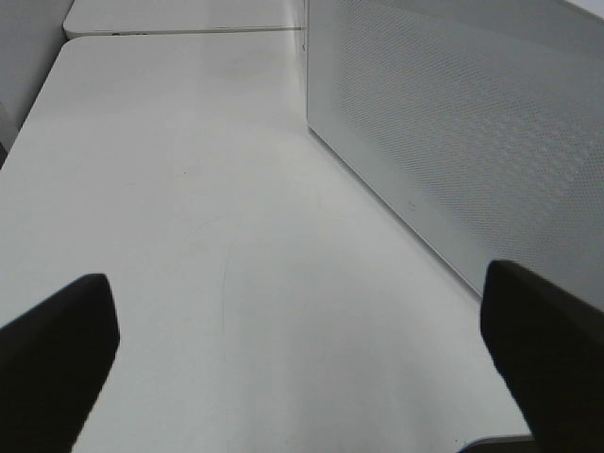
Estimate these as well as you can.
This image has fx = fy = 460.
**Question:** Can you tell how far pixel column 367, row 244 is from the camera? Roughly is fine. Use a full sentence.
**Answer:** The distance between the camera and pixel column 367, row 244 comes out to 44 centimeters.

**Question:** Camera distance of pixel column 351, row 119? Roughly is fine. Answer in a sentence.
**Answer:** The camera is separated from pixel column 351, row 119 by 45 centimeters.

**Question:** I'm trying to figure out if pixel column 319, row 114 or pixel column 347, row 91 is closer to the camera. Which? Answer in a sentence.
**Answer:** Weighing pixel column 319, row 114 against pixel column 347, row 91 for camera distance, the nearer is pixel column 347, row 91.

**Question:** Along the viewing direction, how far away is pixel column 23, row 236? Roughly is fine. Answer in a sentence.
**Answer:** The range from the camera to pixel column 23, row 236 is 45 centimeters.

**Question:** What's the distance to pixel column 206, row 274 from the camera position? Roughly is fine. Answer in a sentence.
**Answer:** The camera sees pixel column 206, row 274 at a depth of 42 centimeters.

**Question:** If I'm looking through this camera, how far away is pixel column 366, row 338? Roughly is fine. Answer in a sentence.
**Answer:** Relative to the camera, pixel column 366, row 338 sits at a depth of 38 centimeters.

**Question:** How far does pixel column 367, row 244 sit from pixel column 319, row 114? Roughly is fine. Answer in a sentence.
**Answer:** Measured point to point, pixel column 319, row 114 and pixel column 367, row 244 are 15 centimeters apart.

